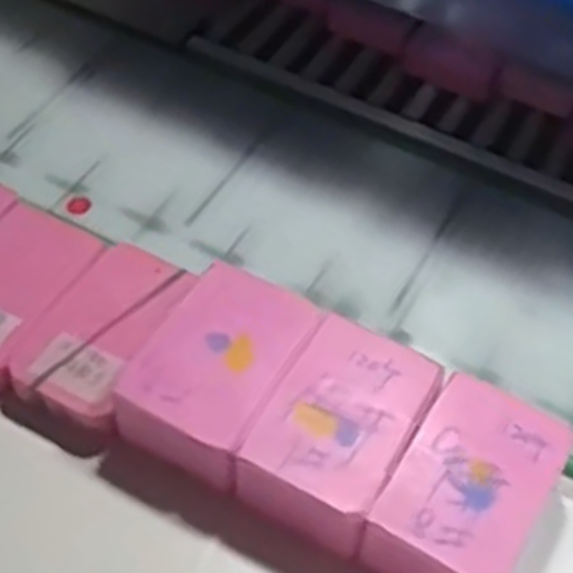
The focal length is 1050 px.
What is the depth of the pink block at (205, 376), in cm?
38.2
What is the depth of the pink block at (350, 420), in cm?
36.8
